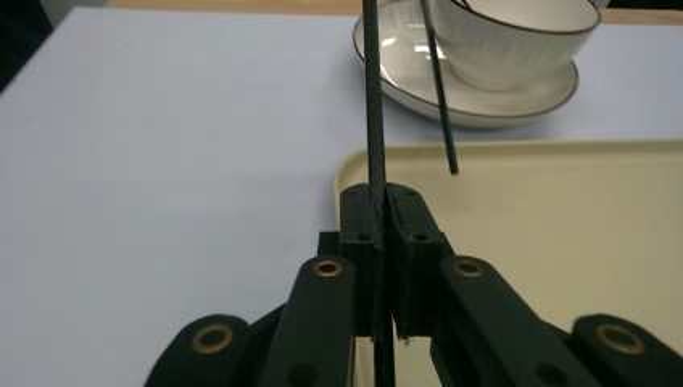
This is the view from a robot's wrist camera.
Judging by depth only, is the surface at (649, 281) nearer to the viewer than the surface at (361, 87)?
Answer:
Yes
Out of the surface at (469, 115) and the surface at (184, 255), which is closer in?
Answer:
surface at (184, 255)
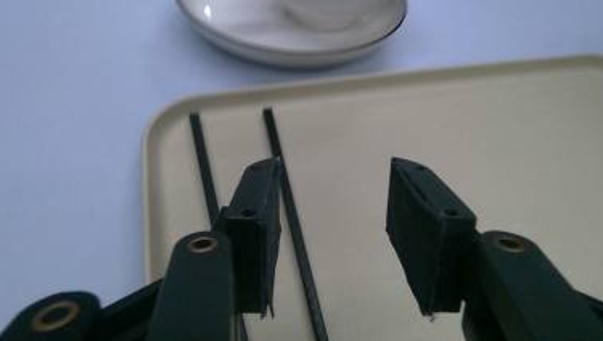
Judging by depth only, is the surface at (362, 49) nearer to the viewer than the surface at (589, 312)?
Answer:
No
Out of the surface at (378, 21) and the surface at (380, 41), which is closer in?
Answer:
surface at (380, 41)
